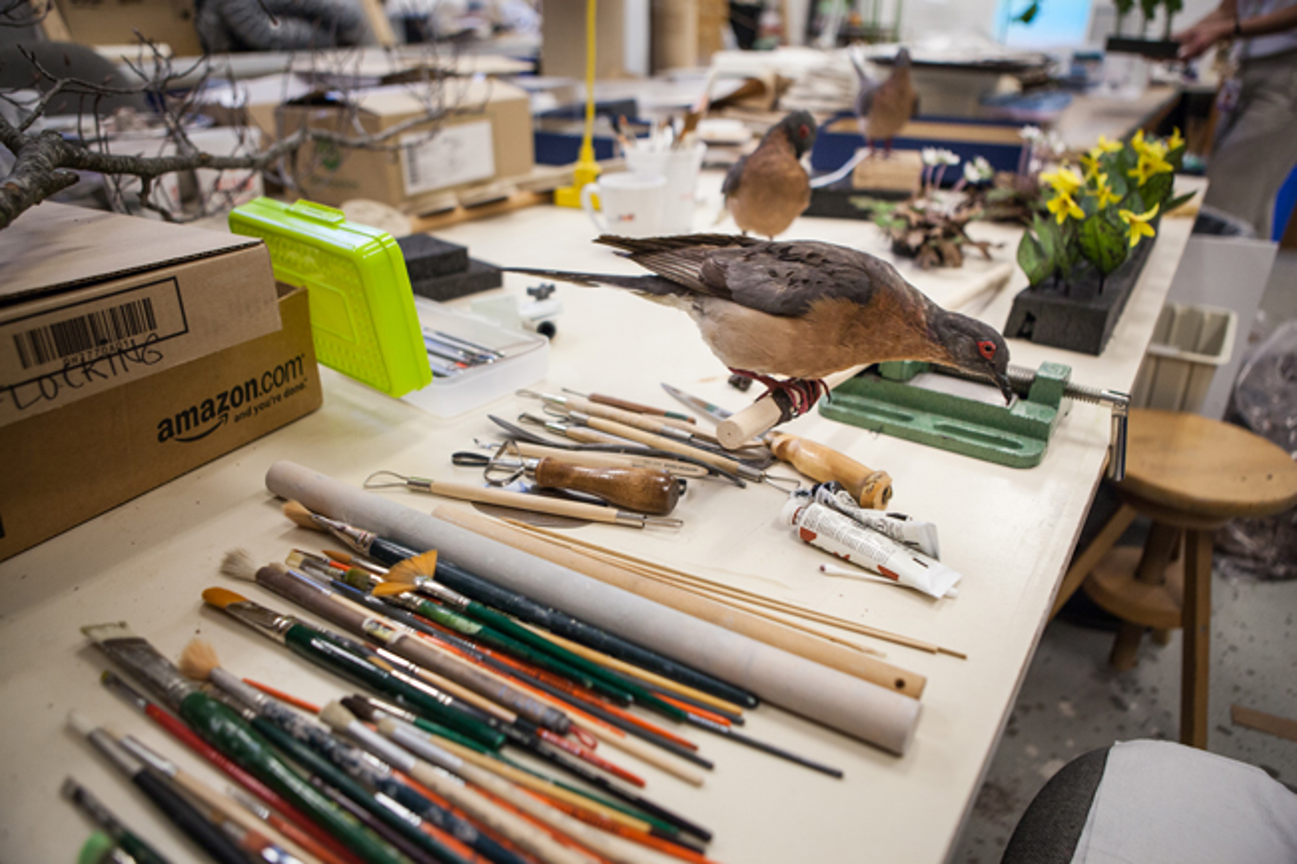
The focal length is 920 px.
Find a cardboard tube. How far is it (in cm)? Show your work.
Location: (625, 611)
Endpoints: (272, 473), (912, 731)
Apparent size = √((912 − 272)² + (731 − 473)²) = 690 px
Actual size ≈ 36.1 cm
Distance from the camera = focal length × actual size ÷ apparent size = 920 × 36.1 ÷ 690 = 48.1 cm
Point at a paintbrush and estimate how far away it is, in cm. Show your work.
Location: (515, 605)
Endpoints: (284, 505), (755, 705)
Apparent size = √((755 − 284)² + (705 − 505)²) = 512 px
Actual size ≈ 28.3 cm
Distance from the camera = focal length × actual size ÷ apparent size = 920 × 28.3 ÷ 512 = 50.9 cm
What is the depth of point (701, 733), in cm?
45.5
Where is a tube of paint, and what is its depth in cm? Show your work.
Location: (866, 547)
Endpoints: (783, 509), (954, 585)
Apparent size = √((954 − 783)² + (585 − 509)²) = 187 px
Actual size ≈ 11.4 cm
Distance from the camera = focal length × actual size ÷ apparent size = 920 × 11.4 ÷ 187 = 56.1 cm
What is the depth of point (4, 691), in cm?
47.8
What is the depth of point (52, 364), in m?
0.511
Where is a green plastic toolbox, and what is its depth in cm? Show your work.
Location: (346, 290)
Endpoints: (270, 198), (424, 386)
Apparent size = √((424 − 270)² + (386 − 198)²) = 243 px
Actual size ≈ 18.2 cm
Distance from the camera = focal length × actual size ÷ apparent size = 920 × 18.2 ÷ 243 = 68.9 cm
